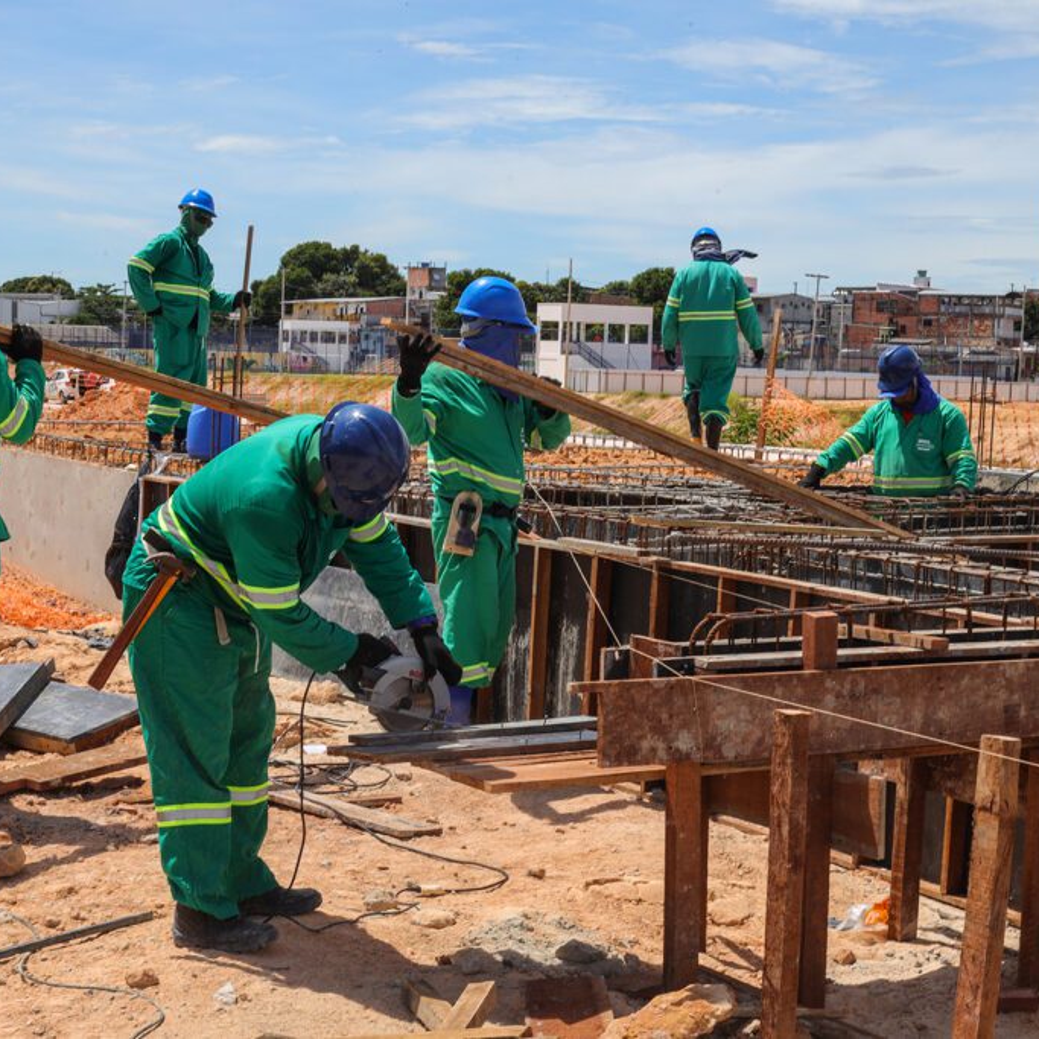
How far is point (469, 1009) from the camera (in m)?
5.340
